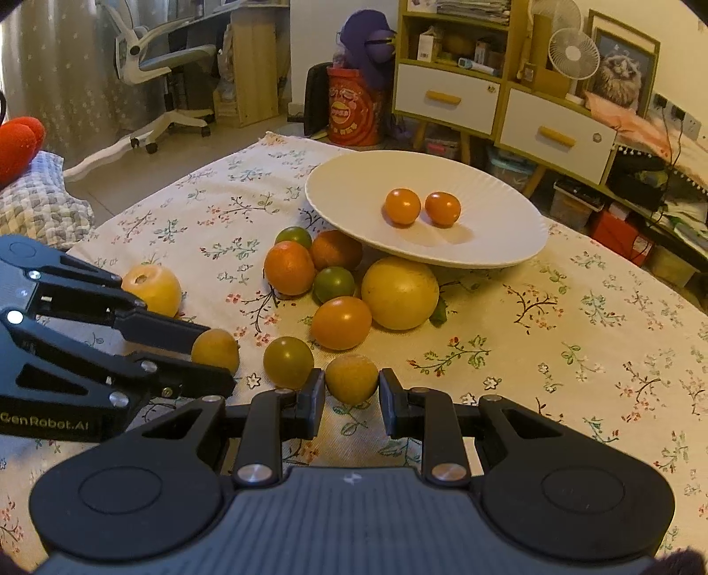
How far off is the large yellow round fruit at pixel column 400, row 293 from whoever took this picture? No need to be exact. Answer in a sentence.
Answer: The camera's distance to the large yellow round fruit at pixel column 400, row 293 comes out to 20 cm.
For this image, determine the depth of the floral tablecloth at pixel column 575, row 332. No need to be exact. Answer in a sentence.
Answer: The depth of the floral tablecloth at pixel column 575, row 332 is 21 cm.
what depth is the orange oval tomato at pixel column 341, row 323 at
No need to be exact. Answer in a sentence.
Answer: The orange oval tomato at pixel column 341, row 323 has a depth from the camera of 19 cm.
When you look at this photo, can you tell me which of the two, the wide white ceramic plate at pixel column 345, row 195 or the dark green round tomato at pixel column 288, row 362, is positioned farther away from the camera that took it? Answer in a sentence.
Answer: Seen from the camera, of the wide white ceramic plate at pixel column 345, row 195 and the dark green round tomato at pixel column 288, row 362 the further one is the wide white ceramic plate.
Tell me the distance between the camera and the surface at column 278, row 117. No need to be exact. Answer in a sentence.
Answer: The distance from the camera to the surface at column 278, row 117 is 164 cm.
